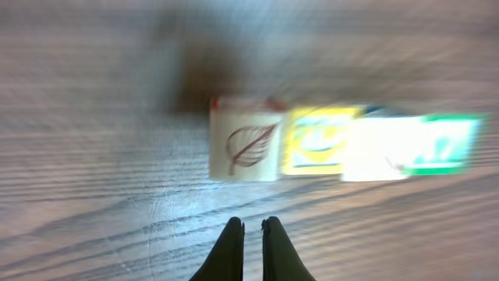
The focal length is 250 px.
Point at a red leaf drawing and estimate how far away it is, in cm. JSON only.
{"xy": [248, 141], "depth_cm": 10.1}
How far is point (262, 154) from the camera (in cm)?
10.4
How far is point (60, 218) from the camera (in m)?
0.133
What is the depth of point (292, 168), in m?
0.109
